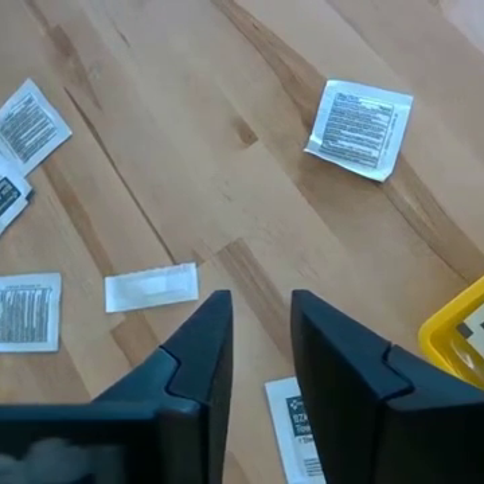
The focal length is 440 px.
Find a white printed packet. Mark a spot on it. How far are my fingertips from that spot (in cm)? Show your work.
Where the fingertips would meet: pixel (271, 313), depth: about 10.9 cm
White printed packet: pixel (23, 296), depth: about 28.9 cm
Forward = object depth - fingertip depth = 28.9 - 10.9 = 18.0 cm
Right of the fingertips: about -14.6 cm
Down from the fingertips: about 1.9 cm
Distance = sqrt(forward^2 + right^2 + down^2) = sqrt(18.0^2 + (-14.6)^2 + 1.9^2) = 23.3 cm
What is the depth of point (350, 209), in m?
0.25
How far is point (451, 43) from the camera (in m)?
0.26
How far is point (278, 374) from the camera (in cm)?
24.3
